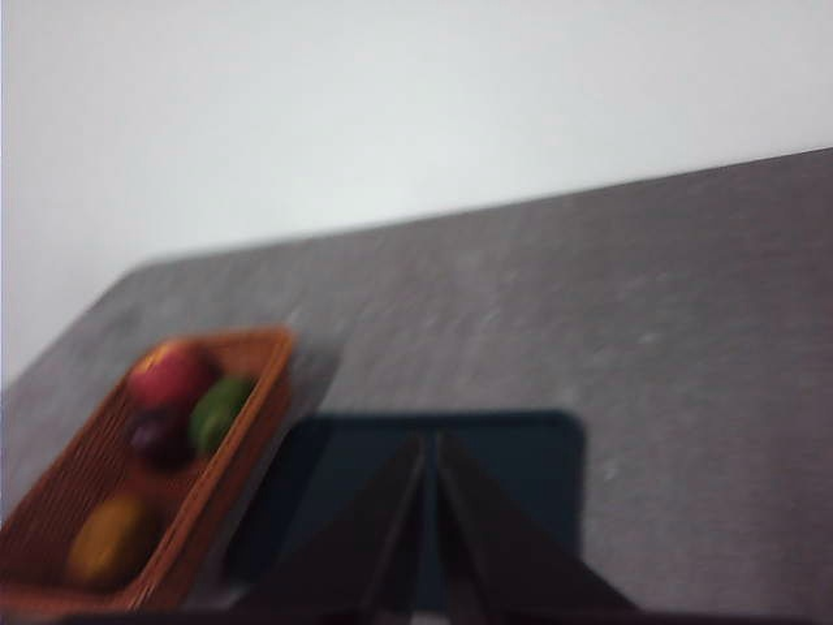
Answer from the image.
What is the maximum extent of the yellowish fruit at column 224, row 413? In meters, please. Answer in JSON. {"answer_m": 0.069}
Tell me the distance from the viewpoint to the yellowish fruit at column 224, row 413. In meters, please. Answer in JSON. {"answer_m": 0.518}
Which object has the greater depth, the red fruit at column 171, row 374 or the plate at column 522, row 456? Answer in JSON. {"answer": "red fruit"}
